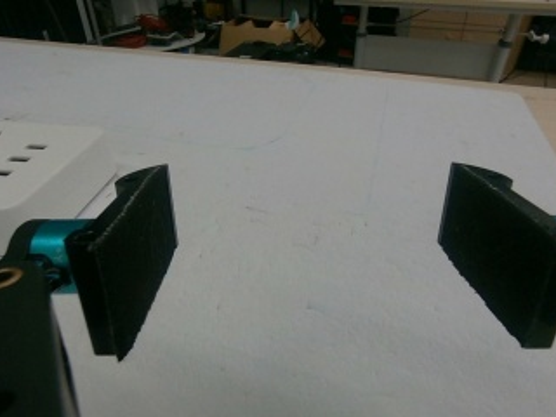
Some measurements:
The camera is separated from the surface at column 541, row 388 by 13.2 cm.
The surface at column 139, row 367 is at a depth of 13.7 cm.
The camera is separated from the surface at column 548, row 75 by 209.4 cm.
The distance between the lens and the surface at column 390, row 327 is 15.2 cm.
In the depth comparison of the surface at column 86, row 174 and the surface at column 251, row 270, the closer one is the surface at column 251, row 270.
